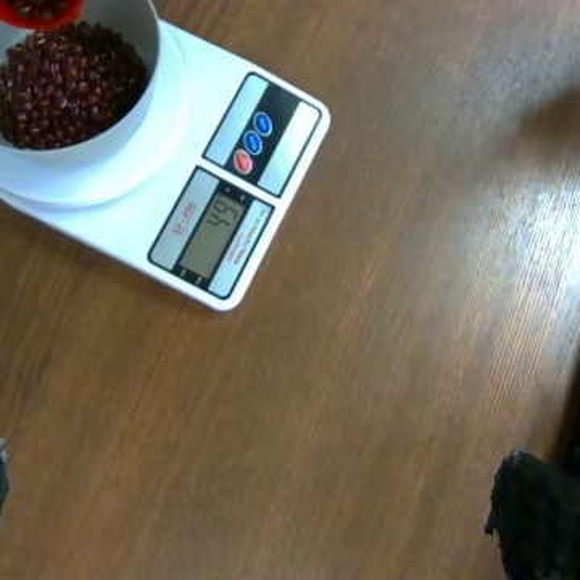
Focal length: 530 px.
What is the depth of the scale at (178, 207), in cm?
34.7
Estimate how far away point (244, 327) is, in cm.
33.3
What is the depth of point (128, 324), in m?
0.33
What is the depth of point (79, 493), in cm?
31.1
